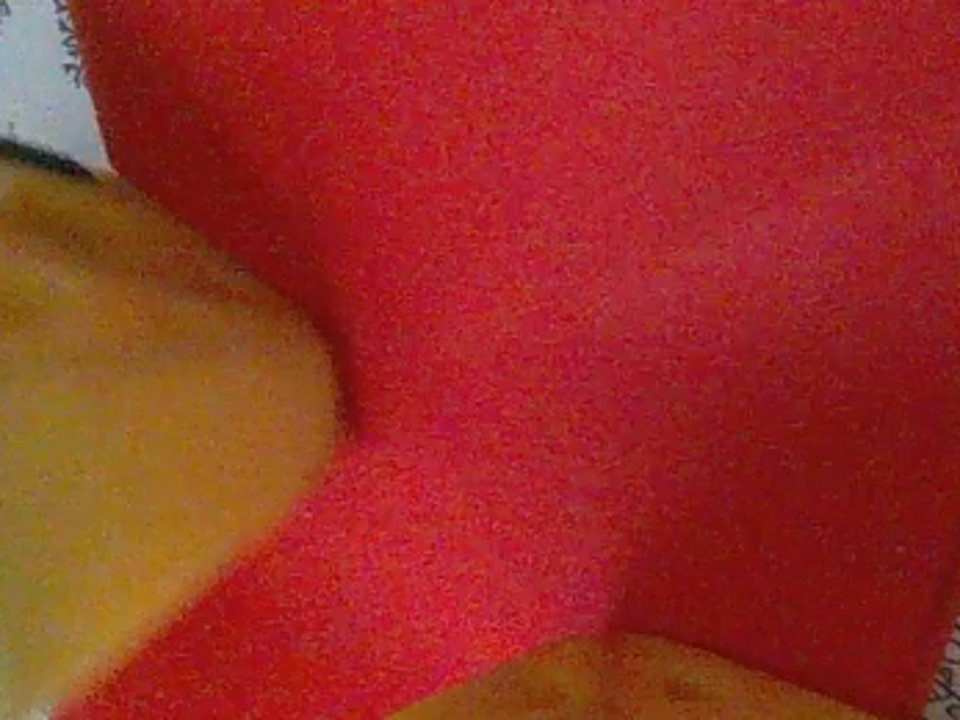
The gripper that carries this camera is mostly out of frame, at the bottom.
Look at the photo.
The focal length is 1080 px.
Work out how the tool tip must move in its own frame to touch the red sheet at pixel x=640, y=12. (Unit: inches)
right 0.0, then up 2.2, then forward 0.2
